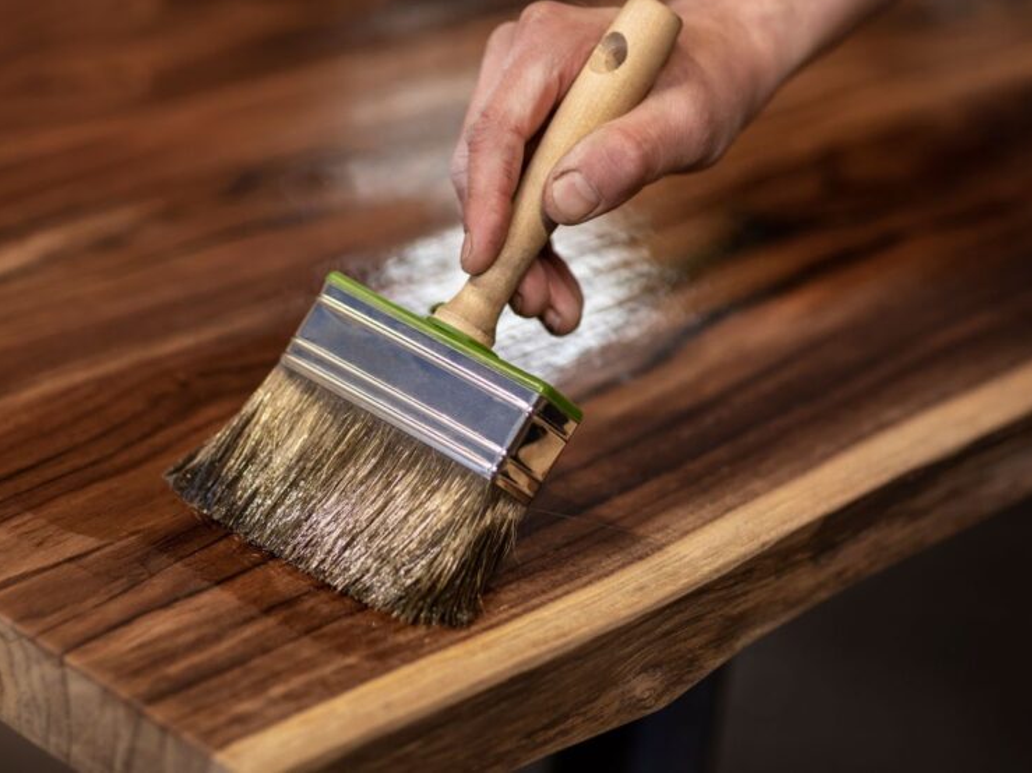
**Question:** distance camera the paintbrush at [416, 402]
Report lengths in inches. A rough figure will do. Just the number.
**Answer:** 39

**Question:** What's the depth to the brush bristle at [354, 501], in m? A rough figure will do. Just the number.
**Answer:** 1.01

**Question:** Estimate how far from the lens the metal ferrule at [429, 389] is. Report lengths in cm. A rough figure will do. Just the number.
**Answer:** 100

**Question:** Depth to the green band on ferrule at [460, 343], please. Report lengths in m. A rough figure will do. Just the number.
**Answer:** 1.00

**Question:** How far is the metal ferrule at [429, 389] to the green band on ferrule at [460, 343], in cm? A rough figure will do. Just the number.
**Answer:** 2

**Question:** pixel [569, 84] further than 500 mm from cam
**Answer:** yep

